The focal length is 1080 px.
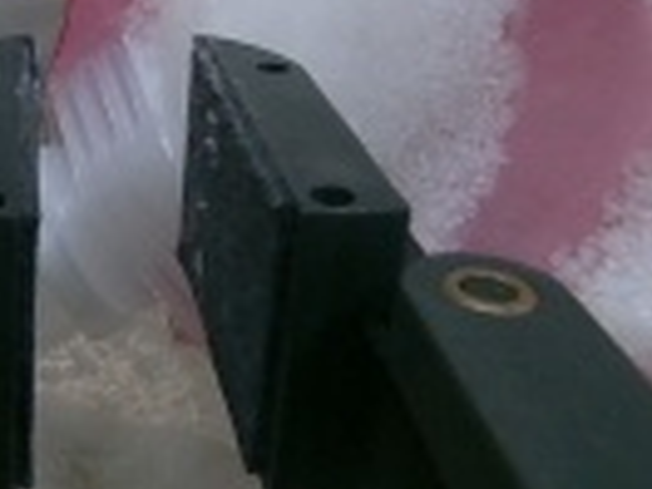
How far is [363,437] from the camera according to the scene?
8.9cm

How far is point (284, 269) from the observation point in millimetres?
82

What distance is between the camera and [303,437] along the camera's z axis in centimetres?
8.8

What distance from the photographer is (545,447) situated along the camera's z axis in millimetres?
67

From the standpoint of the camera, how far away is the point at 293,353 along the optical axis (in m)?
0.085

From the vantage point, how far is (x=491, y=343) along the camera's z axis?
7.6 cm

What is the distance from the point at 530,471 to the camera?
0.065 m

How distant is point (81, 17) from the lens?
0.121 metres
